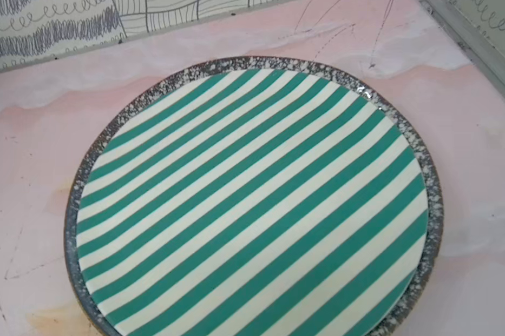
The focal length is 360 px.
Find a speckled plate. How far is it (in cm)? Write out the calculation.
Location: (252, 240)
Opposite edges: (65, 224), (441, 224)
Span in pixels = 441 − 65 = 376 px
Physical span ≈ 26.1 cm
Distance from the camera = focal length × physical span / span in pixels = 360 × 26.1 / 376 = 25.0 cm
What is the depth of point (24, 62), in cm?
49.7
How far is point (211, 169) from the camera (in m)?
0.296
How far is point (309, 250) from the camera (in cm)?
24.0
